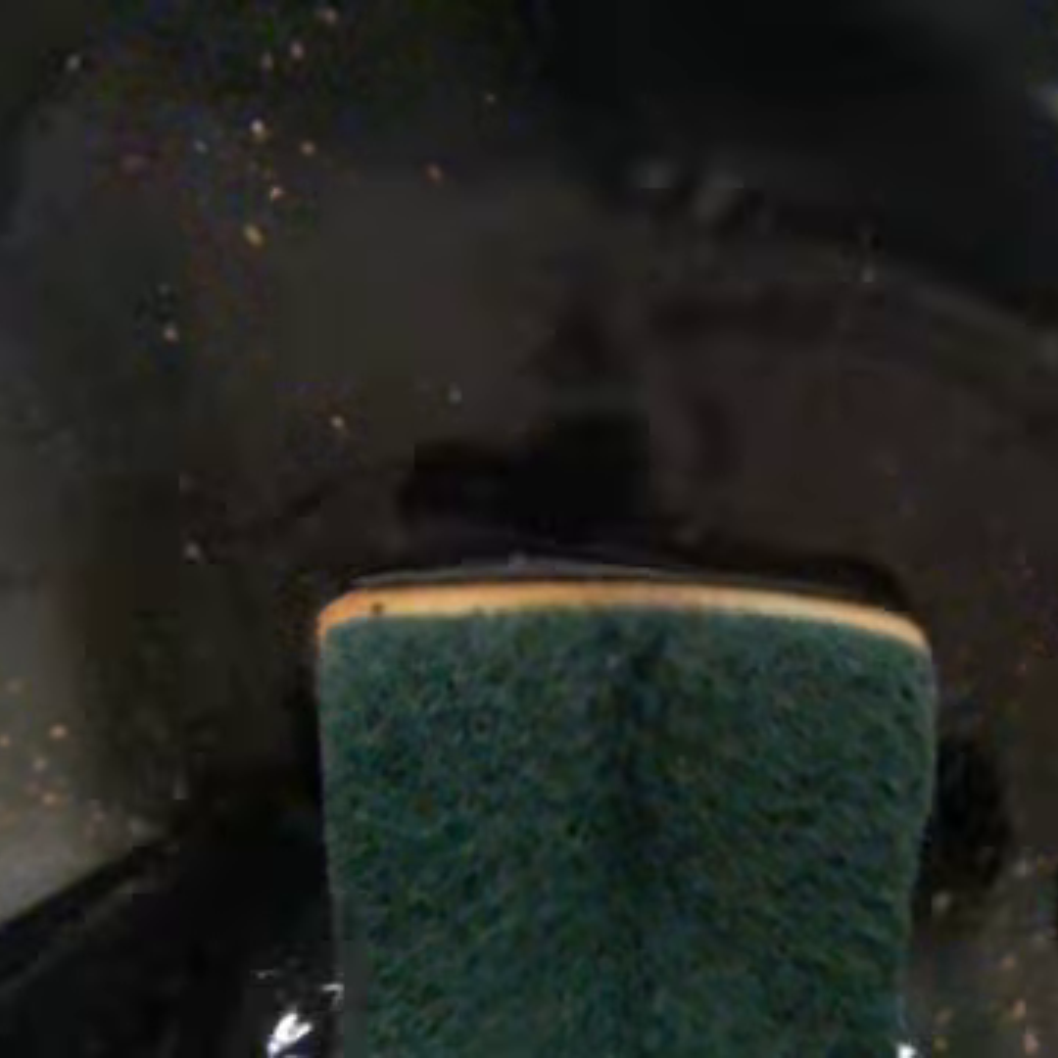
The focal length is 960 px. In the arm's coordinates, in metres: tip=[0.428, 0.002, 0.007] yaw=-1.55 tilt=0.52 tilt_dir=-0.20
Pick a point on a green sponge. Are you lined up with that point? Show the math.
Green sponge: at (624, 824)
Going straight down, the gripper lands at: (642, 857)
Offset right in the picture ≈ -0.002 m
Offset up in the picture ≈ 0.003 m
Picture right, in the arm's axes = (cos(yaw), sin(yaw)) = (cos(-1.55), sin(-1.55)) = (0.021, -1.000)
Picture up, in the arm's axes = (-sin(yaw), cos(yaw)) = (1.000, 0.021)
Move = offset right × picture right + offset up × picture up = -0.002 × (0.021, -1.000) + 0.003 × (1.000, 0.021) = (0.003, 0.002) m
Target = tip + move = (0.428, 0.002) + (0.003, 0.002) = (0.431, 0.004) m
Distance to move = √(0.003² + 0.002²) = 0.004 m
Lined up (within 0.02 m)? 0.004 < 0.02, so yes
